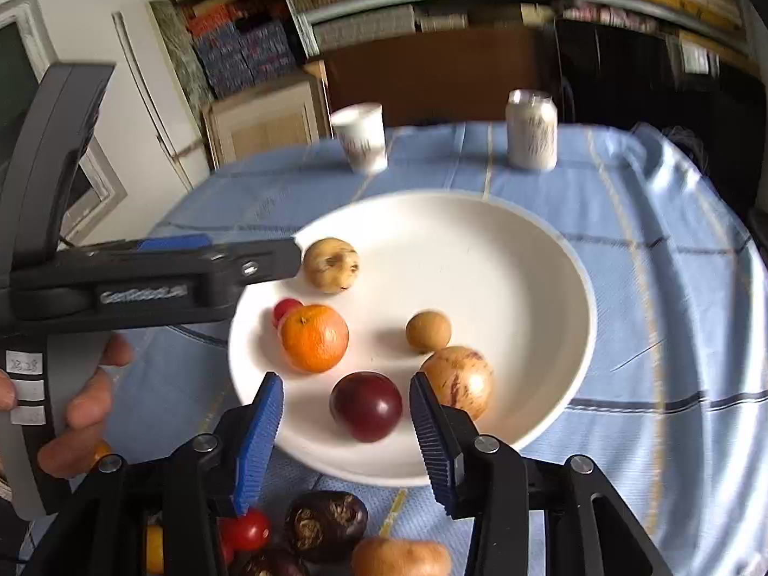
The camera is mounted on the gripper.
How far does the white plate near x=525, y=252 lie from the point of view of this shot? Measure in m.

0.237

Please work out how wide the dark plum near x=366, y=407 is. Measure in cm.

3.9

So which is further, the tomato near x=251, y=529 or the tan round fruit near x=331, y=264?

tan round fruit

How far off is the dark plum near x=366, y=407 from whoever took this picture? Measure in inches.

6.4

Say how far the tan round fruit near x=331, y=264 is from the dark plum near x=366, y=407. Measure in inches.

4.8

